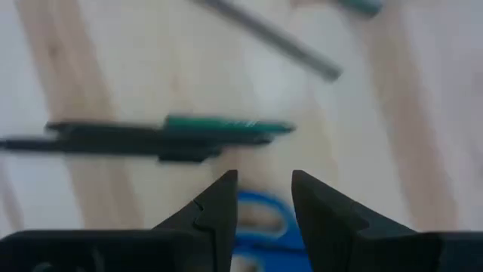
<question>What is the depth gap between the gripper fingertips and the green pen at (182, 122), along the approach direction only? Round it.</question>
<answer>The green pen at (182, 122) is 6 centimeters ahead.</answer>
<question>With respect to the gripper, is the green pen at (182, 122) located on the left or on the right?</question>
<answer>Confirmed: left.</answer>
